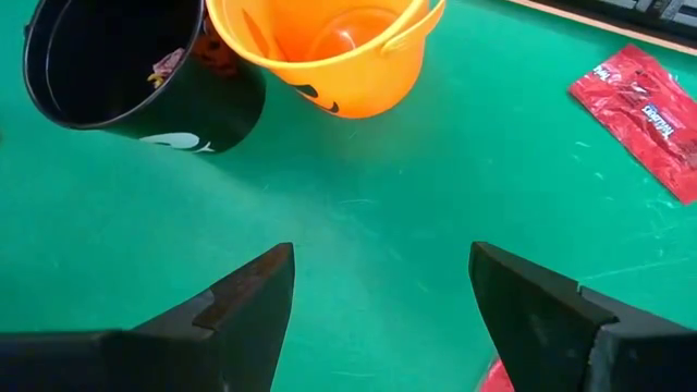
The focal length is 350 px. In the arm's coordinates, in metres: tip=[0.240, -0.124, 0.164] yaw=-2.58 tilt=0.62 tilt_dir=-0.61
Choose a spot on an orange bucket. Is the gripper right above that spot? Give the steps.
Orange bucket: at (328, 45)
Where the gripper would land: (428, 265)
Gap right in the image ≈ -0.081 m
Gap up in the image ≈ 0.195 m
Image right, in the arm's axes = (cos(yaw), sin(yaw)) = (cos(-2.58), sin(-2.58)) = (-0.846, -0.533)
Image up, in the arm's axes = (-sin(yaw), cos(yaw)) = (0.533, -0.846)
Move = gap right * image right + gap up * image up = -0.081 * (-0.846, -0.533) + 0.195 * (0.533, -0.846) = (0.172, -0.122) m
Goal = tip + move = (0.240, -0.124) + (0.172, -0.122) = (0.412, -0.246) m
Distance to move = sqrt(0.172^2 + (-0.122)^2) = 0.211 m
Lined up (within 0.02 m)? 0.211 >= 0.02, so no
